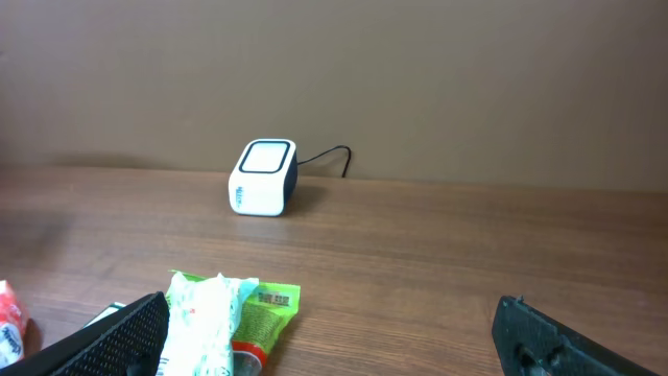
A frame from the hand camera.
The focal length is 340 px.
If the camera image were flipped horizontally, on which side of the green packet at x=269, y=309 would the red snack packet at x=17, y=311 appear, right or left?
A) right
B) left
A
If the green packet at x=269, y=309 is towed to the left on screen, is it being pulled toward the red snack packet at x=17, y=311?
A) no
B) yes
B
